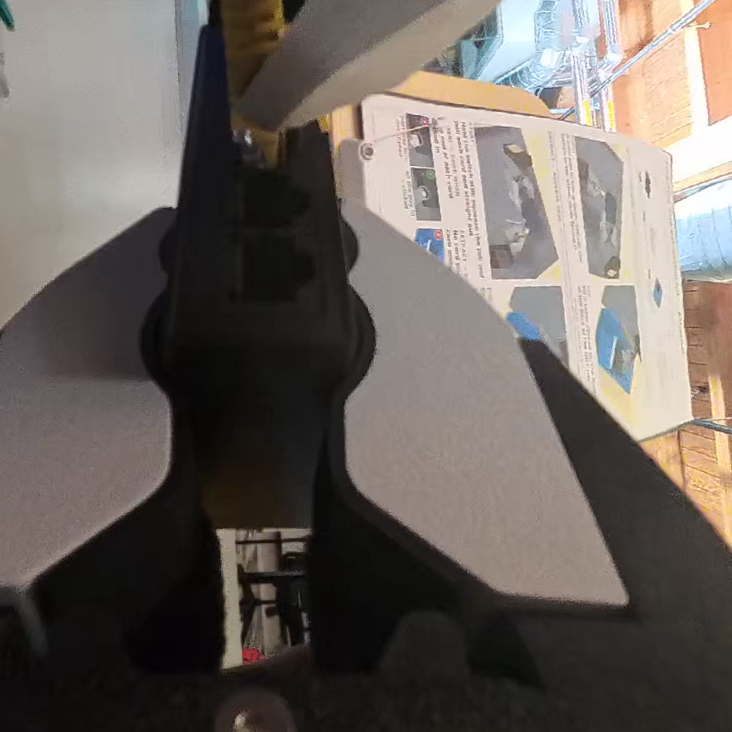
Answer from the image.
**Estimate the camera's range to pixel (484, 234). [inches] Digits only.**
20.8

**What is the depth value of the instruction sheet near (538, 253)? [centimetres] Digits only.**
56.5

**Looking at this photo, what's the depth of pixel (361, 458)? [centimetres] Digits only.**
7.9

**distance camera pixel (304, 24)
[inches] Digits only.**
2.6

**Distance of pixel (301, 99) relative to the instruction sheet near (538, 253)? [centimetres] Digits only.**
51.4

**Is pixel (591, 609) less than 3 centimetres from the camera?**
nope

